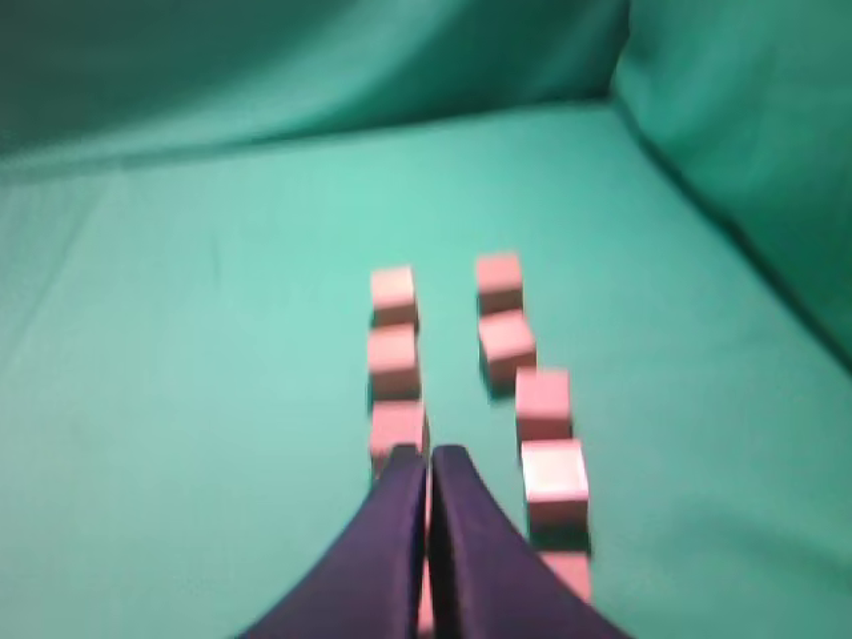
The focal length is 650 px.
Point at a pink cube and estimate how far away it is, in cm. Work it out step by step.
Location: (542, 400)
Endpoints: (515, 405), (568, 402)
Apparent span = sqrt((568 - 515)**2 + (405 - 402)**2) = 53 px
Actual span ~ 2.9 cm
Depth = focal length * actual span / apparent span = 650 * 2.9 / 53 = 35.6 cm
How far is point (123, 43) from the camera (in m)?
0.667
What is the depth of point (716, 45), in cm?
44.9
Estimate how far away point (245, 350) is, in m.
0.447
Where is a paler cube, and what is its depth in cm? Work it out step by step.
Location: (507, 342)
Endpoints: (482, 354), (534, 341)
Apparent span = sqrt((534 - 482)**2 + (354 - 341)**2) = 54 px
Actual span ~ 3.2 cm
Depth = focal length * actual span / apparent span = 650 * 3.2 / 54 = 38.5 cm
